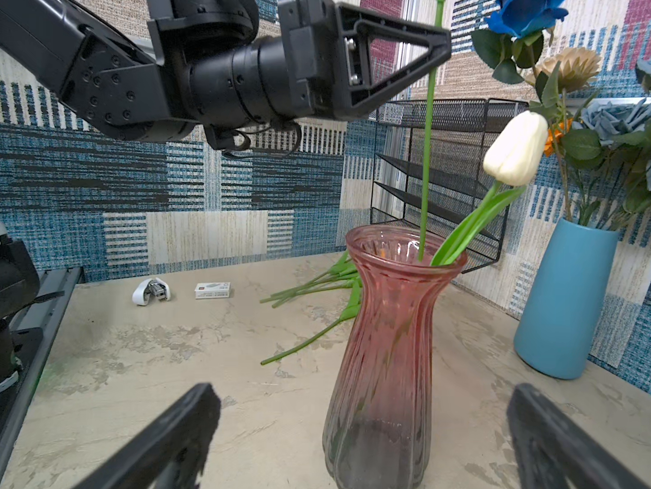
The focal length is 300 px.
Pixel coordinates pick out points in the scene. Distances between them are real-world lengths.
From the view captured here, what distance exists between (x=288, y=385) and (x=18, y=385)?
0.29m

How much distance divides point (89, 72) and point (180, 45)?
0.07 meters

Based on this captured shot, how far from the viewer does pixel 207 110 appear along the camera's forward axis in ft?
0.81

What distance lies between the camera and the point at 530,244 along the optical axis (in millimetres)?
581

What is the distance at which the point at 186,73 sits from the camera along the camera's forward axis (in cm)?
24.4

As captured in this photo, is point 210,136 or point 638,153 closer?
point 210,136

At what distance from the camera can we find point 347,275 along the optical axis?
0.69 m

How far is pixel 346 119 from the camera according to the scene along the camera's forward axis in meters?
0.22

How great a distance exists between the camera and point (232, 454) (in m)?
0.32

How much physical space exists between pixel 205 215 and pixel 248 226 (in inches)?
3.99

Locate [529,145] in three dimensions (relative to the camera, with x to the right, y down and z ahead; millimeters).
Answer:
(129, -58, 175)

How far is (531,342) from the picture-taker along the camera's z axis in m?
0.44

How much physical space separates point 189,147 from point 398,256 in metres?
0.58

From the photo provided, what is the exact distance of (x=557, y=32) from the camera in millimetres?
490

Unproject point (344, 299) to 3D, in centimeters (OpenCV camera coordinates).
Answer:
(4.2, 10.2, 61.4)

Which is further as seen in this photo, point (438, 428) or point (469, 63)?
point (469, 63)

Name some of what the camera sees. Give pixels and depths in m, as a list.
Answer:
- white tulip (515, 149): 0.178 m

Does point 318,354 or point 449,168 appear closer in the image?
point 318,354
